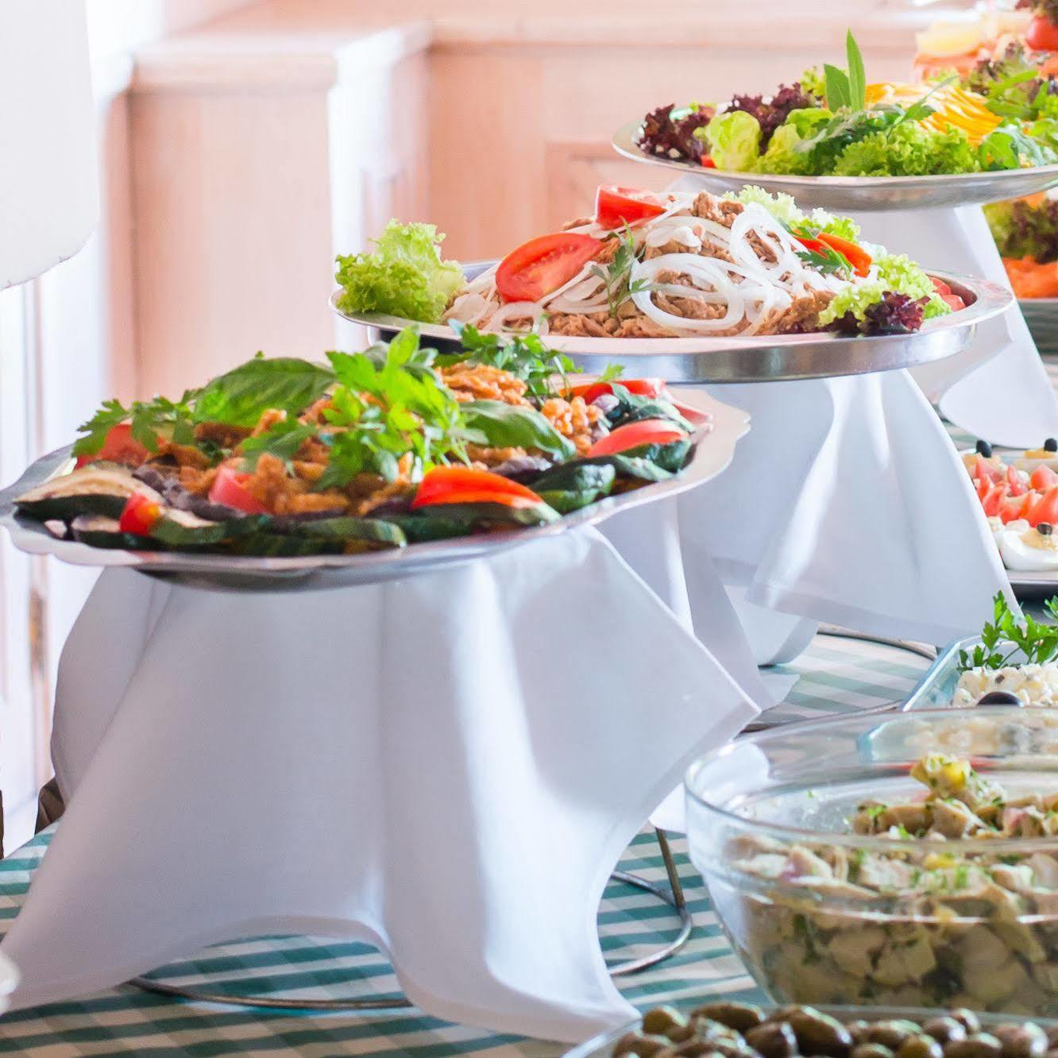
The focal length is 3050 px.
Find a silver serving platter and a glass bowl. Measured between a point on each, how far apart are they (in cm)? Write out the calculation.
Silver serving platter: pixel (754, 346), depth ≈ 164.1 cm
Glass bowl: pixel (986, 888), depth ≈ 126.1 cm
Gap in the image plane ≈ 26.6 cm
Depth gap = 164.1 − 126.1 = 38.0 cm
Distance = √(gap in the image plane² + depth gap²) = √(26.6² + 38.0²) = 46.4 cm
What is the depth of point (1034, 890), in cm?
126.4
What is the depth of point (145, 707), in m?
1.412
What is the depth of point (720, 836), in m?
1.307
